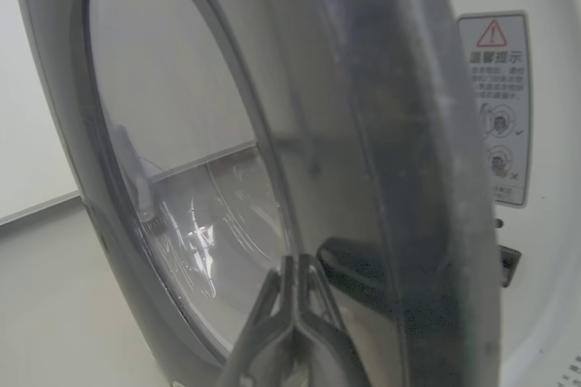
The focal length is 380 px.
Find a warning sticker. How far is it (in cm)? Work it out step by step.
Location: (494, 33)
Edge pixels: (491, 14), (508, 203)
Span in the image = √((508 - 491)² + (203 - 14)²) = 190 px
Real span ≈ 7.9 cm
Depth = focal length × real span / span in the image = 380 × 7.9 / 190 = 15.8 cm
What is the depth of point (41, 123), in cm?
104.3
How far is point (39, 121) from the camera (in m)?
1.039
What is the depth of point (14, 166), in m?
1.040
